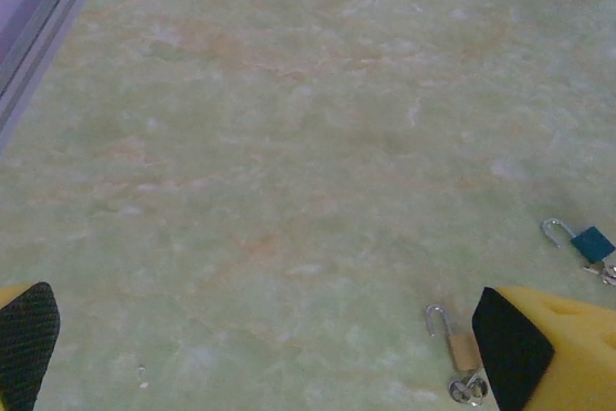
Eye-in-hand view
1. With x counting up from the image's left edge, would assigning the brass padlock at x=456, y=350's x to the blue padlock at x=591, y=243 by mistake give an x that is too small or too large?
Too small
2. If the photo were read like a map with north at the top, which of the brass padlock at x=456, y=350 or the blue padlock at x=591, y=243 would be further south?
The brass padlock
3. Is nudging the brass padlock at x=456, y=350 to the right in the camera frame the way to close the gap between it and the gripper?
No
